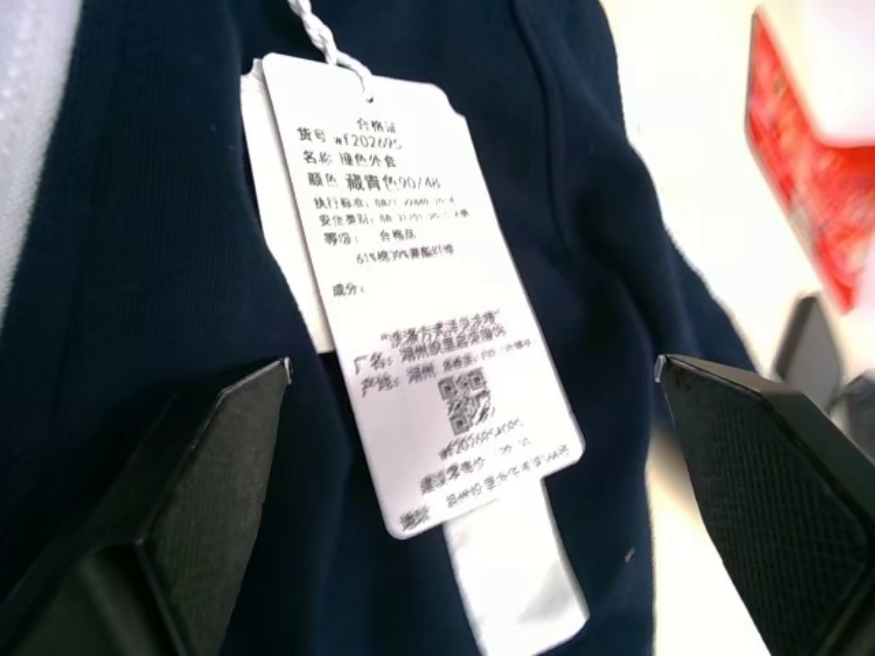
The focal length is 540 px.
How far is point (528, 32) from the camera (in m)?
0.163
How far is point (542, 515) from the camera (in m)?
0.136
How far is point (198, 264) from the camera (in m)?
0.091
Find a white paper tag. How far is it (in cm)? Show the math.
Location: (409, 316)
Opposite edges: (369, 102), (489, 500)
Size in pixels = √((489 − 369)² + (500 − 102)²) = 416 px
Physical size ≈ 10.2 cm
Distance = focal length × physical size ÷ size in pixels = 540 × 10.2 ÷ 416 = 13.2 cm
